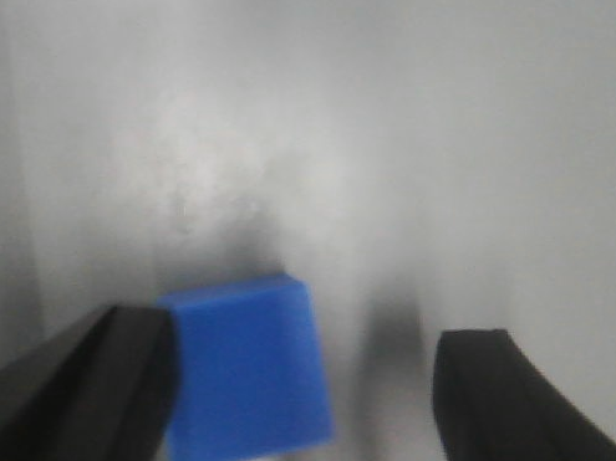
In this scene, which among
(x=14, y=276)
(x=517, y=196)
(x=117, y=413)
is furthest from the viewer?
(x=517, y=196)

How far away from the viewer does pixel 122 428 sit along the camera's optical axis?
8.4cm

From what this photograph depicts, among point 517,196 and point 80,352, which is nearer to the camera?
point 80,352

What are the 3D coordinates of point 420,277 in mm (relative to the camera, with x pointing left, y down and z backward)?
(-32, 13, -175)

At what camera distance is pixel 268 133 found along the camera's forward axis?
173 millimetres

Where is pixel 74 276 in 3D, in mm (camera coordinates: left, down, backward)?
(62, 12, -163)

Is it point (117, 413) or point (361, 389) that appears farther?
point (361, 389)

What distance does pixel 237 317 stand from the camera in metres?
0.138

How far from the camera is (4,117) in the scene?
0.161 meters

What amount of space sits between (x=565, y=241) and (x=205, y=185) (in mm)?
108

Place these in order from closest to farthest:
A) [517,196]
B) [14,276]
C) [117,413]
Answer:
1. [117,413]
2. [14,276]
3. [517,196]

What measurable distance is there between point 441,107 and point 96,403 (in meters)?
0.127

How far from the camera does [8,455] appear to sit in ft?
0.231

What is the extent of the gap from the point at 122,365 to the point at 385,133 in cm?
10.5

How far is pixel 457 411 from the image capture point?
0.327 ft

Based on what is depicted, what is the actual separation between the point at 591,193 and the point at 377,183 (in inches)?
2.66

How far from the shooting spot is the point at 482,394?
0.308 ft

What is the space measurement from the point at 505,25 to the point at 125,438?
0.499ft

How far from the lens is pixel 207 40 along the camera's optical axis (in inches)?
6.73

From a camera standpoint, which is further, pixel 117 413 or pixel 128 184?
pixel 128 184

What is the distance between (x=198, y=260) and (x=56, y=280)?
1.45 inches

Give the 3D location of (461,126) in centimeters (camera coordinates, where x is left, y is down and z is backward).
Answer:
(-4.4, -3.0, -17.6)

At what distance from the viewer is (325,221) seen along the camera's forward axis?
0.560ft
